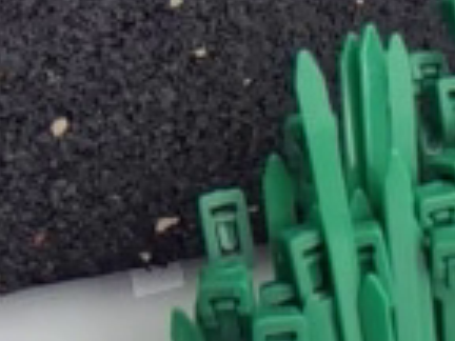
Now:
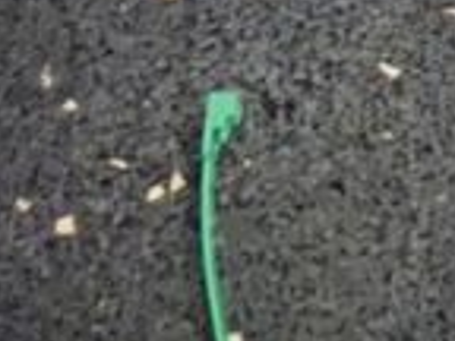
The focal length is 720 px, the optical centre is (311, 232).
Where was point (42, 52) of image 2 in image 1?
out of view
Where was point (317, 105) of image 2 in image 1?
out of view
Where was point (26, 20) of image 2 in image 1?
out of view
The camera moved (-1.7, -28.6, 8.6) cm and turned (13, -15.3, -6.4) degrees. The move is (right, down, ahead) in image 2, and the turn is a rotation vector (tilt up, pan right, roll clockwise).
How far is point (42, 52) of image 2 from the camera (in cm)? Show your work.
In image 1: out of view, so can't triangulate
Depth ≈ 15.2 cm
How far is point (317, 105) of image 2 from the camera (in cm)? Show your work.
In image 1: out of view, so can't triangulate
Depth ≈ 15.9 cm
